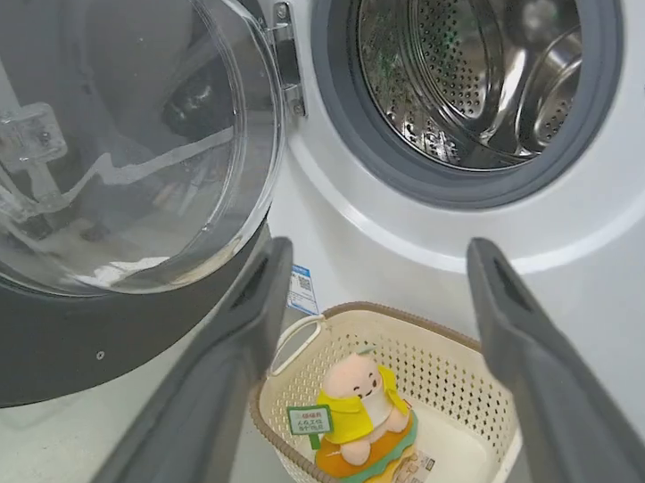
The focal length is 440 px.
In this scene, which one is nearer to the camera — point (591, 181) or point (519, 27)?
point (591, 181)

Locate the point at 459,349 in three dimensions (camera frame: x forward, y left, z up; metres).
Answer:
(0.562, -0.179, -0.141)

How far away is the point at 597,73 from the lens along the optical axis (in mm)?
344

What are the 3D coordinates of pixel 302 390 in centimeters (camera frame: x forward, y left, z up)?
(60.6, 2.5, -20.1)

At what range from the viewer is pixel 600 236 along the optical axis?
400 mm

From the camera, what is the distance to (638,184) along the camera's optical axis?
364mm

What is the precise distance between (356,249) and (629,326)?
350 mm

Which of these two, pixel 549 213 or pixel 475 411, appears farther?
pixel 475 411

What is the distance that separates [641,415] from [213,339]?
1.844ft

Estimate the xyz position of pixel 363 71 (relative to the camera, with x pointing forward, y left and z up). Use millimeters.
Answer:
(578, -55, 228)

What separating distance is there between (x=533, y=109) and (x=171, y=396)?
32.08 inches

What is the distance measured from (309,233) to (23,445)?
561mm

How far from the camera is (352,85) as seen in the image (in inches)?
22.51

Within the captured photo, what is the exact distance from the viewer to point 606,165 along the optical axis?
376 mm

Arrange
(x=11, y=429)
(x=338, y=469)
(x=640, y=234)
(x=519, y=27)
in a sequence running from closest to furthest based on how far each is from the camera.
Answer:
(x=640, y=234) < (x=338, y=469) < (x=519, y=27) < (x=11, y=429)

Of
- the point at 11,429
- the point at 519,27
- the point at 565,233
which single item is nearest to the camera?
the point at 565,233

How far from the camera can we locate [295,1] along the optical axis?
517 millimetres

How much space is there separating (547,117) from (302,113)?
44.1 cm

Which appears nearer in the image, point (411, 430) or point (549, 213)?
point (549, 213)

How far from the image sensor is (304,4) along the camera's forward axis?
51.2cm

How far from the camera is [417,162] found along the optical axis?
0.555 m

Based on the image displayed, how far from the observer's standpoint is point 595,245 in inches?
15.83

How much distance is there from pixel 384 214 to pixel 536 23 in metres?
0.422
